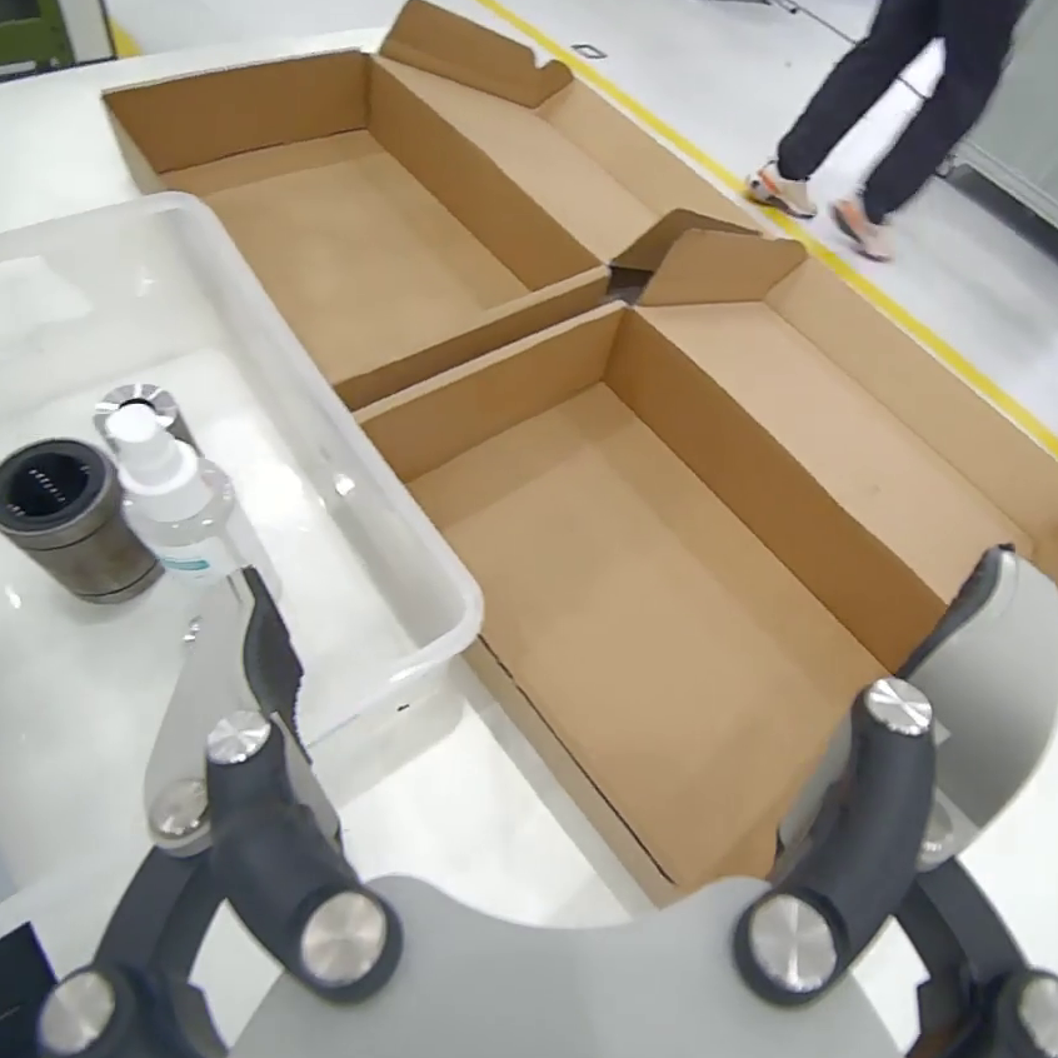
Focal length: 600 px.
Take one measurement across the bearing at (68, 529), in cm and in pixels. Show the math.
Real size ≈ 7.9 cm
Opposite edges: (29, 445), (102, 601)
Size in pixels = √((102 − 29)² + (601 − 445)²) = 172 px
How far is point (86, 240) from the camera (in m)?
0.29
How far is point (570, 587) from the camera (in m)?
0.35
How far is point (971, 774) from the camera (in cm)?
8.3
